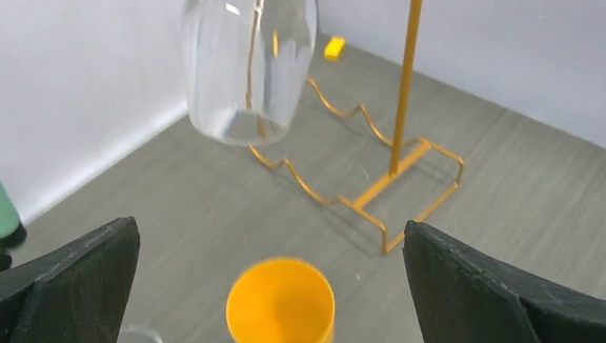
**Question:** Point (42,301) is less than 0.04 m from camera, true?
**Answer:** Nope.

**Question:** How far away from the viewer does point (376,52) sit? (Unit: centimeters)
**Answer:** That's 85.5 cm.

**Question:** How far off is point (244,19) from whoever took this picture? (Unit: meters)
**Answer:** That's 0.214 m.

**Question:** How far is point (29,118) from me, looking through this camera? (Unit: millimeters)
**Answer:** About 597 mm from the camera.

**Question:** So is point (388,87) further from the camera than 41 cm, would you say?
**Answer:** Yep.

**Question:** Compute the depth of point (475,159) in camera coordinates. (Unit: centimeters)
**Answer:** It's about 64.5 cm away.

